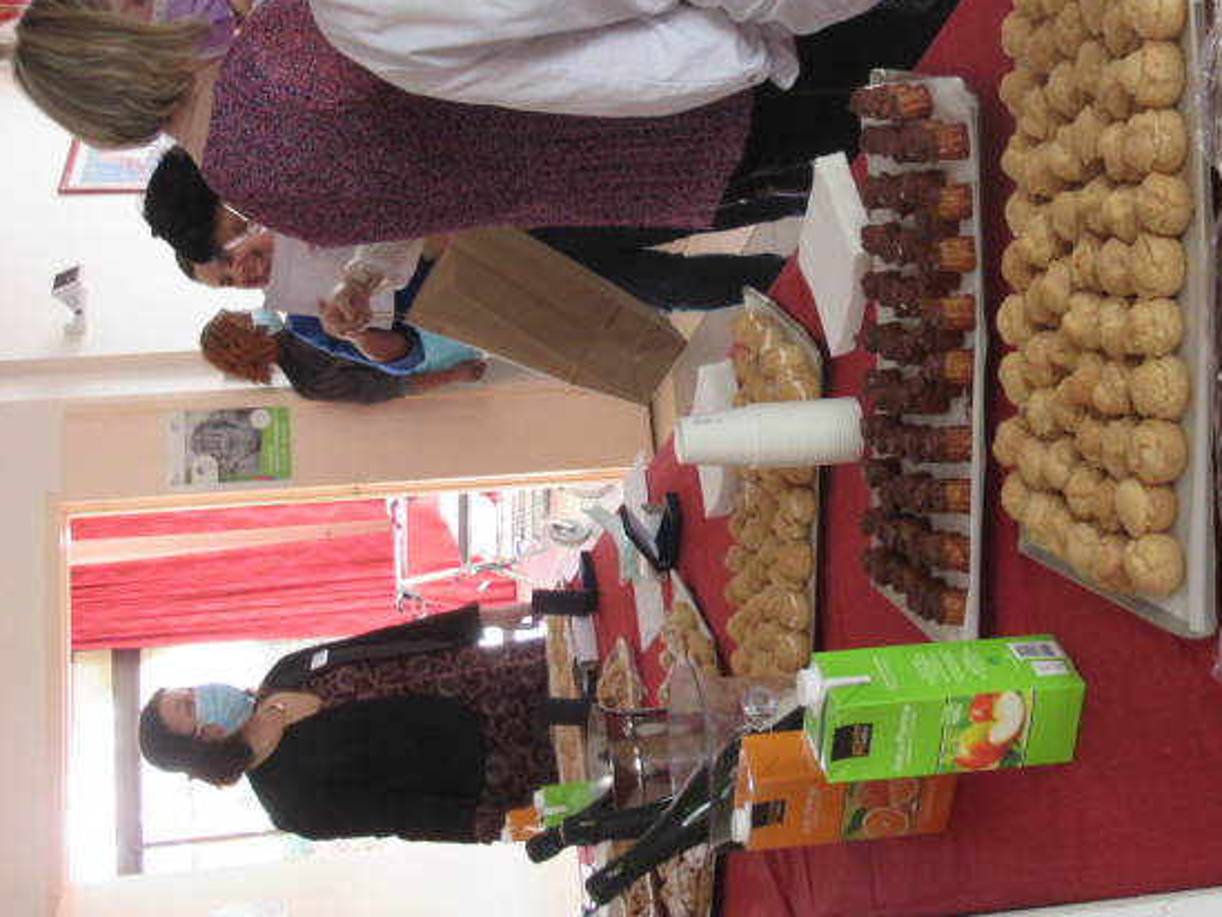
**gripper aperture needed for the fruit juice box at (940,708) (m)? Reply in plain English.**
It's about 0.09 m across.

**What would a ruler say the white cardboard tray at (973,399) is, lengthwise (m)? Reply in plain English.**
About 0.47 m, I think.

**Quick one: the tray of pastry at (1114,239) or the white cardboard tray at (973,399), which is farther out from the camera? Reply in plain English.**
My answer is the white cardboard tray.

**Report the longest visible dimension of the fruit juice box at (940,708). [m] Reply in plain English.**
0.20 m end to end.

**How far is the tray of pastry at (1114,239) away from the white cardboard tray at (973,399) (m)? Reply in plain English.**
Roughly 0.32 m in a straight line.

